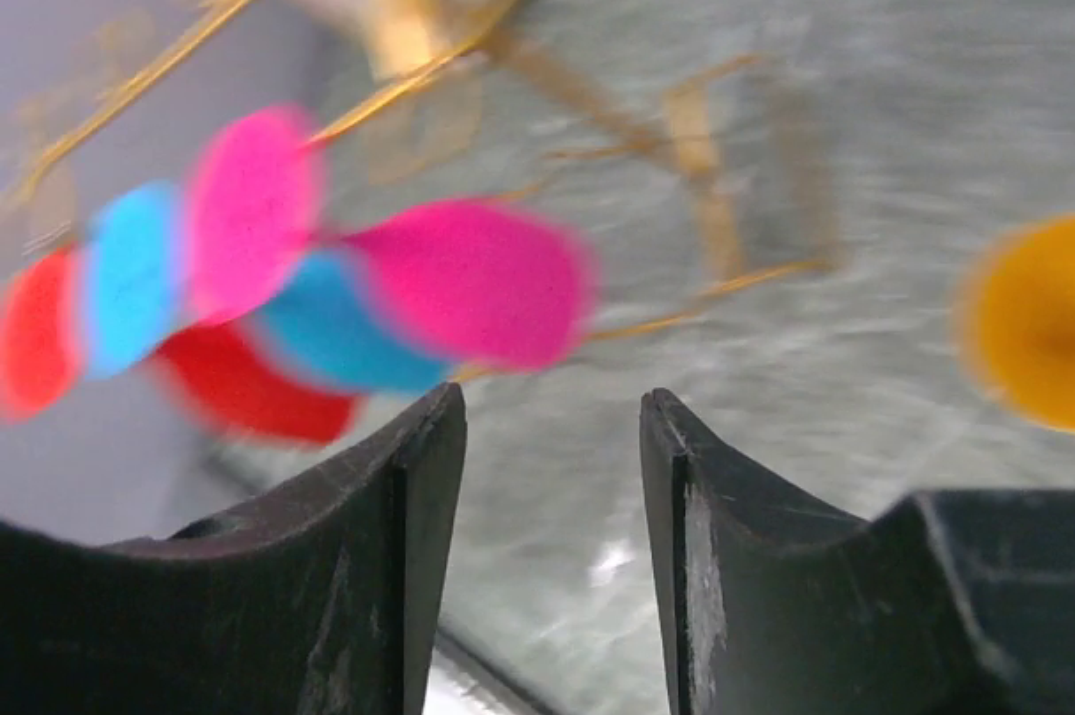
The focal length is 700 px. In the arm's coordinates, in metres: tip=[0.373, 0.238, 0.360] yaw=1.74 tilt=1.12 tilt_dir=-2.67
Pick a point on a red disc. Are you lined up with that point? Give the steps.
Red disc: at (41, 367)
Where the gripper would land if it went straight down: (868, 410)
Offset right in the image: about -0.286 m
Offset up in the image: about 0.016 m
Image right, in the arm's axes = (cos(yaw), sin(yaw)) = (cos(1.74), sin(1.74)) = (-0.168, 0.986)
Image up, in the arm's axes = (-sin(yaw), cos(yaw)) = (-0.986, -0.168)
Move = offset right * image right + offset up * image up = -0.286 * (-0.168, 0.986) + 0.016 * (-0.986, -0.168) = (0.032, -0.285) m
New position = tip + move = (0.373, 0.238) + (0.032, -0.285) = (0.405, -0.047) m
Length of the move = sqrt(0.032^2 + (-0.285)^2) = 0.287 m
Lined up (within 0.02 m)? 0.287 >= 0.02, so no
